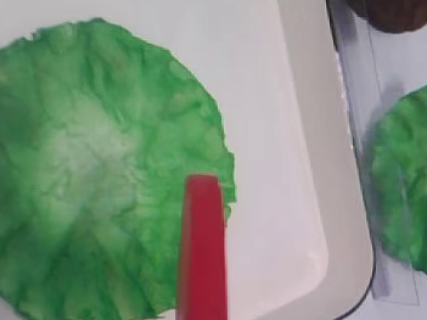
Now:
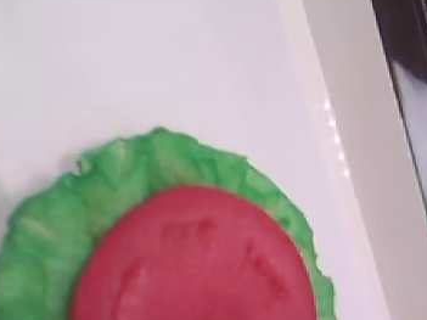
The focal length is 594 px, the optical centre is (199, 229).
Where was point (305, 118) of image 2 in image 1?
[261, 41]
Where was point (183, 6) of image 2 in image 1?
out of view
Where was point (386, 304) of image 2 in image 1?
[320, 198]
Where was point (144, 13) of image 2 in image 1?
out of view
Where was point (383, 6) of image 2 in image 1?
out of view
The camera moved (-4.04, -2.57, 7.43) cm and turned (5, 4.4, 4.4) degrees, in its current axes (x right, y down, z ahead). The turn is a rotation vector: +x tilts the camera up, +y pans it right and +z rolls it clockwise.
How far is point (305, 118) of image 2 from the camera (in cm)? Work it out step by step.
Same point in image 1: (261, 41)
Lens distortion: small
With the camera's turn undone = (261, 41) rotated by (-5, -4.4, -4.4) degrees = (202, 95)
Shift in x = 202 − 305 = -103 px
Pixels from centre = 202 − 199 = 3 px
Depth = (focal length × move right − pixels from centre × move ahead) ÷ shift = (594 × (-4.04) − 3 × 7.43) ÷ (-103) = (-2399.76 − 22.29) ÷ (-103) = -2422.05 ÷ (-103) = 23.5 cm
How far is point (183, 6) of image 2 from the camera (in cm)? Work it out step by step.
Same point in image 1: out of view, so can't triangulate
Estimated depth ≈ 20.1 cm
